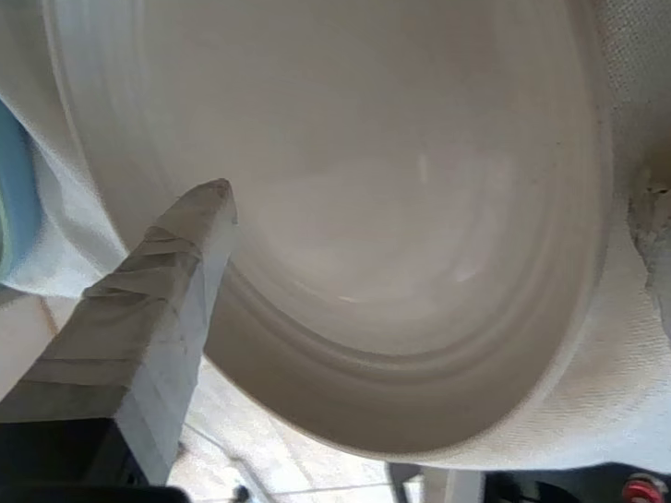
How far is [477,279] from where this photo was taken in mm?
160

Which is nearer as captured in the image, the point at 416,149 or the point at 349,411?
the point at 416,149

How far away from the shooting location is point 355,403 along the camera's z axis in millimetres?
196

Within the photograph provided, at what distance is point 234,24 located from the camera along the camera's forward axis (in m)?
0.175

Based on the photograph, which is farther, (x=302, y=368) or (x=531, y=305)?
(x=302, y=368)

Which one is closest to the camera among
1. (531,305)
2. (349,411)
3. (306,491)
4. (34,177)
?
(531,305)

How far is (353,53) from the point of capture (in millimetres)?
151

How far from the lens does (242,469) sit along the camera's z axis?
1.320 m

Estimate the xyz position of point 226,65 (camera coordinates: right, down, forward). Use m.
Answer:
(-0.033, -0.058, 0.186)

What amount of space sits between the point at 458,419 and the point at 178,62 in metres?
0.145

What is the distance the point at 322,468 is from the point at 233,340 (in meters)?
0.996

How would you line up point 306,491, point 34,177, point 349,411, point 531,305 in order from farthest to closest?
point 306,491 → point 34,177 → point 349,411 → point 531,305

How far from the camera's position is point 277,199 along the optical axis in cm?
19.8

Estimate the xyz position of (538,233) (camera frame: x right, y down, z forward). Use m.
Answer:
(0.048, -0.004, 0.138)

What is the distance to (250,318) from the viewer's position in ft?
0.694

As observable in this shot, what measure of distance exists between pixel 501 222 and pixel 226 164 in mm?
99

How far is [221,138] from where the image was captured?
0.659 ft

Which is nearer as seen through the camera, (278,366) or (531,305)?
(531,305)

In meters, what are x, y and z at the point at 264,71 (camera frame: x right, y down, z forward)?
(-0.021, -0.053, 0.175)

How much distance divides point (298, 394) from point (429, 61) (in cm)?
12.0

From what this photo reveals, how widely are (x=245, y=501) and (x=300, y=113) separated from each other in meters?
1.327

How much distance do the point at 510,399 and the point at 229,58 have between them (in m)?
0.128

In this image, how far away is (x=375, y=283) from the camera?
188 mm
